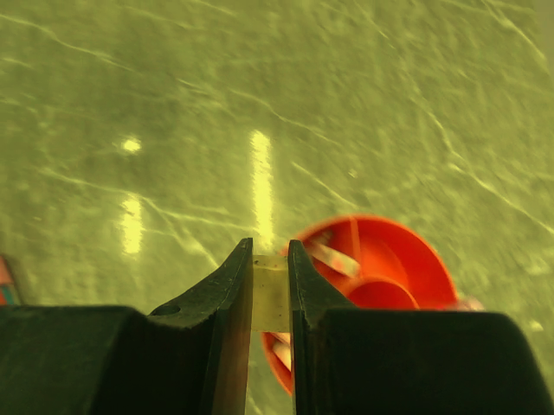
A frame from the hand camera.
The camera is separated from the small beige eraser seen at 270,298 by fourteen centimetres.
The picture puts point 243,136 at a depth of thirty-six centimetres.
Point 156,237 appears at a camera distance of thirty-three centimetres.
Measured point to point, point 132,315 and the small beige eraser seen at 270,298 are eleven centimetres apart.
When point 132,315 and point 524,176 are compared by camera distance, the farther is point 524,176.
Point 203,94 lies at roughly thirty-six centimetres from the camera.
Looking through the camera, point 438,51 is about forty-one centimetres away.
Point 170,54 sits thirty-six centimetres from the camera.
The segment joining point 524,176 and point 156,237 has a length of forty-one centimetres.
